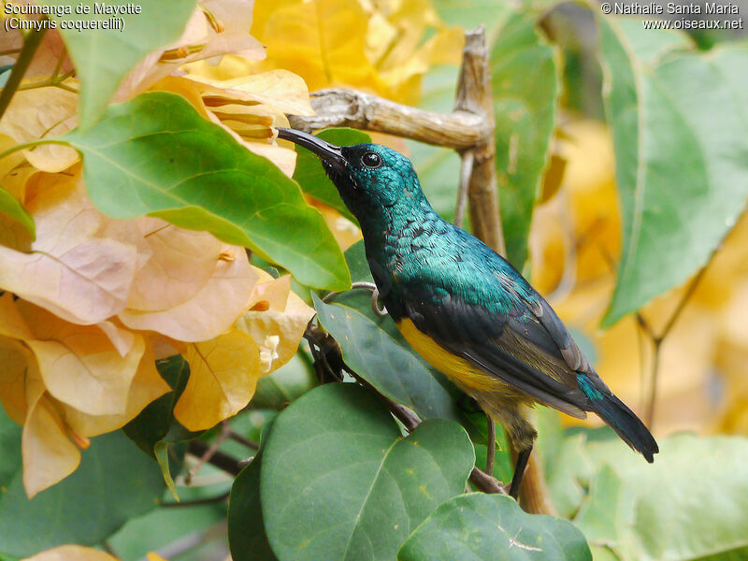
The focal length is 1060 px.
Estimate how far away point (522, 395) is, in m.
0.233
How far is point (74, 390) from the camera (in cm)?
16.4
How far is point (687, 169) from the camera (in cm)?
30.5
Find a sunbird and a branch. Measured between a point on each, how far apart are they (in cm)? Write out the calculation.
Sunbird: pixel (466, 302), depth ≈ 22.8 cm
Branch: pixel (391, 120), depth ≈ 23.7 cm
Offset across the image ≈ 4.4 cm
Depth offset = 23.7 − 22.8 = 0.9 cm
Distance = √(offset across the image² + depth offset²) = √(4.4² + 0.9²) = 4.5 cm
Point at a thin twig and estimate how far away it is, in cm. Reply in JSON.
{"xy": [484, 145], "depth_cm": 26.0}
